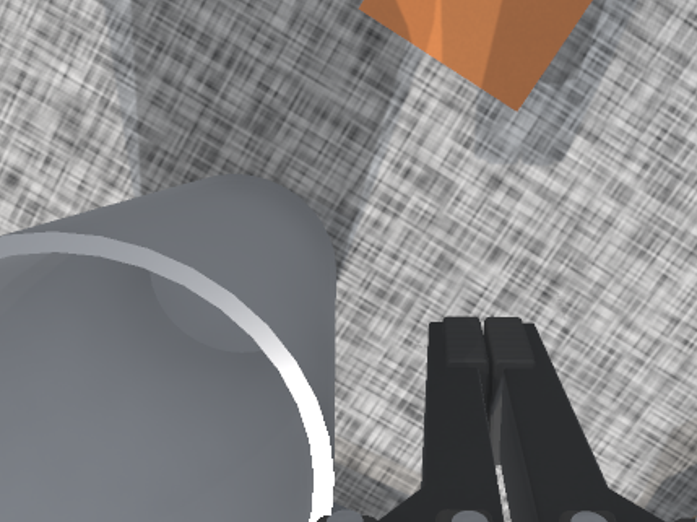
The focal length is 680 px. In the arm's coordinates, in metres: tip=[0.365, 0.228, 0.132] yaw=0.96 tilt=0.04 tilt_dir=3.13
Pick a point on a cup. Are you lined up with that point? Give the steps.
Cup: pixel (145, 417)
Going straight down, the gripper lands at: (467, 280)
Gap right in the image ≈ -0.078 m
Gap up in the image ≈ -0.021 m
Image right, in the arm's axes = (cos(yaw), sin(yaw)) = (cos(0.96), sin(0.96)) = (0.574, 0.819)
Image up, in the arm's axes = (-sin(yaw), cos(yaw)) = (-0.819, 0.574)
Move = gap right · image right + gap up · image up = -0.078 · (0.574, 0.819) + (-0.021) · (-0.819, 0.574) = (-0.028, -0.076) m
New position = tip + move = (0.365, 0.228) + (-0.028, -0.076) = (0.337, 0.152) m
Length of the move = √((-0.028)² + (-0.076)²) = 0.081 m
Lined up (within 0.02 m)? 0.081 ≥ 0.02, so no
